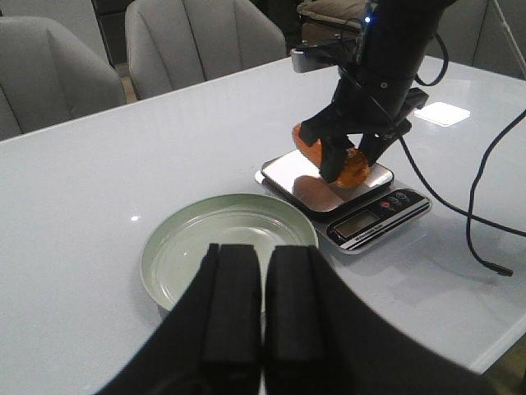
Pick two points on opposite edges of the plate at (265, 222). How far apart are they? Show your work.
Physical size ≈ 19.4 cm
Edge pixels: (141, 268), (306, 218)
Apparent size = √((306 - 141)² + (268 - 218)²) = 172 px
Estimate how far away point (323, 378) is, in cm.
7.4
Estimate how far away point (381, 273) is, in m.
0.441
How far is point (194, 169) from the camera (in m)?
0.643
